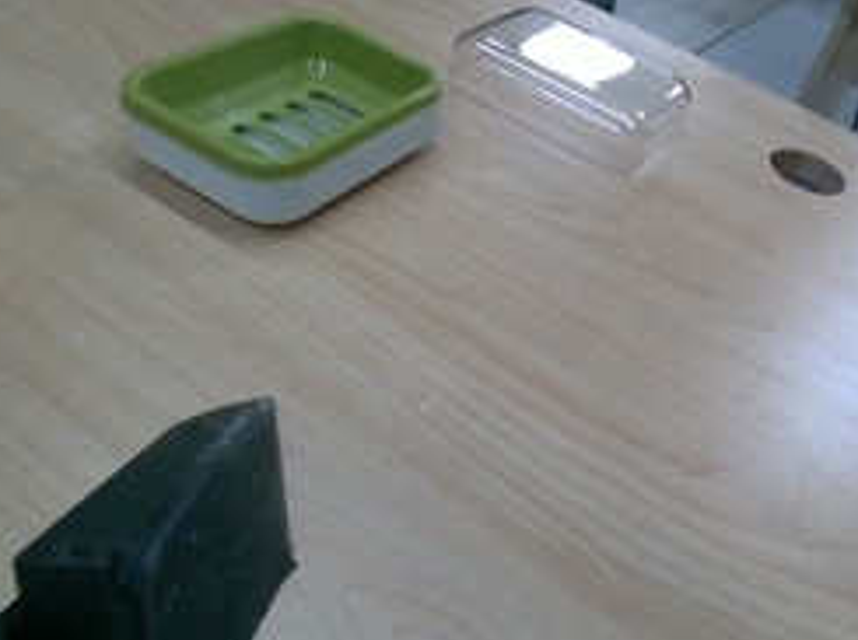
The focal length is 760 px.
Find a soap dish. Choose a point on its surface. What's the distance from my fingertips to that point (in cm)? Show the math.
Where the fingertips would meet: at (605, 460), depth ≈ 11.2 cm
Soap dish: at (274, 113), depth ≈ 36.8 cm
Forward = object depth − fingertip depth = 36.8 − 11.2 = 25.6 cm
Right of the fingertips ≈ -14.0 cm
Down from the fingertips ≈ -15.3 cm
Total distance = √(forward² + right² + down²) = √(25.6² + (-14.0)² + (-15.3)²) = 32.9 cm
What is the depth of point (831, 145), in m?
0.500
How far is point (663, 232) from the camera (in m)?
0.397
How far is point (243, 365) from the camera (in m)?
0.278
